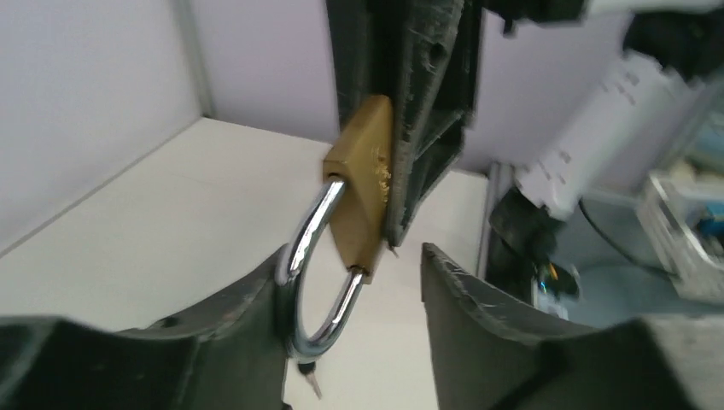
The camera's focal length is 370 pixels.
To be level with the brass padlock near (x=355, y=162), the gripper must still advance 1.0 centimeters.
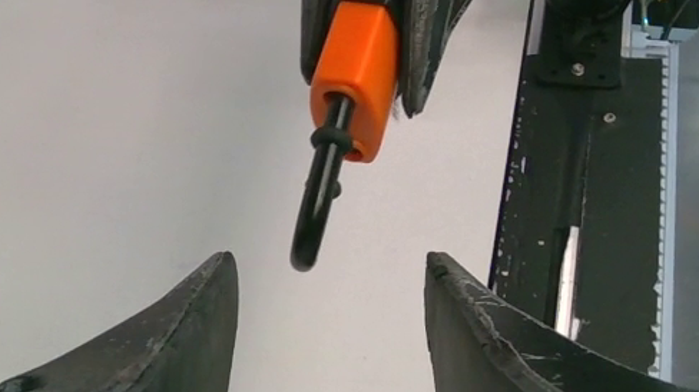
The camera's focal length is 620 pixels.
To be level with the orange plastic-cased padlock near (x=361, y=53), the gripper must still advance 4.4 centimeters.
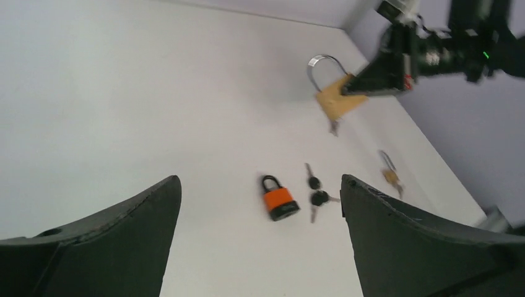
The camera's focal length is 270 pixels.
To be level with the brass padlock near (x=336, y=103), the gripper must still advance 22.7 centimeters.
